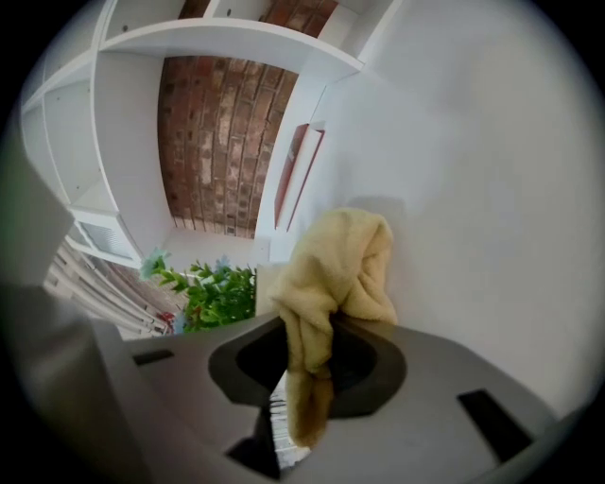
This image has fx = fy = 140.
the spot at column 331, row 167 range from camera: 20.1 cm
the yellow cloth located at column 337, row 269 range from camera: 9.4 cm
the spot at column 206, row 256 range from camera: 56.0 cm
